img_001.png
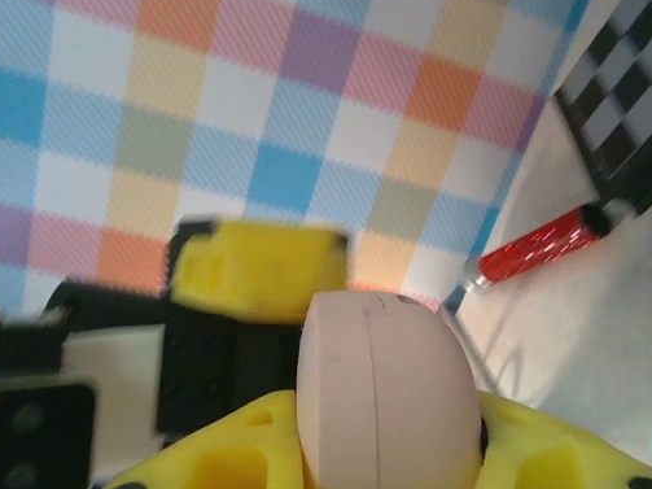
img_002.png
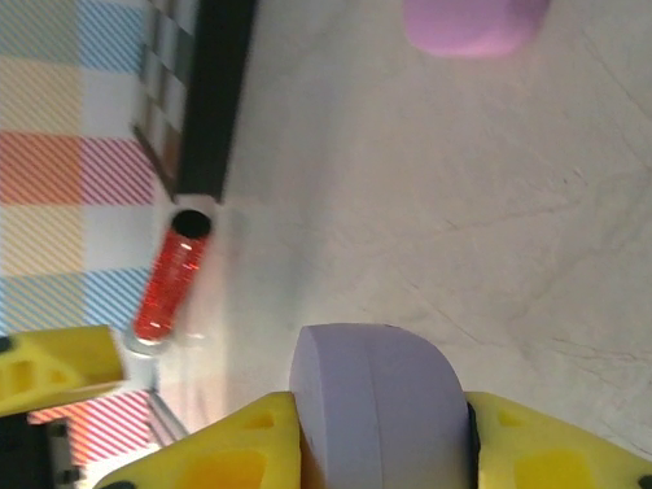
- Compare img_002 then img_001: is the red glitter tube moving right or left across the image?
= right
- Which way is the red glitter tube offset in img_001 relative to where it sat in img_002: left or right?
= right
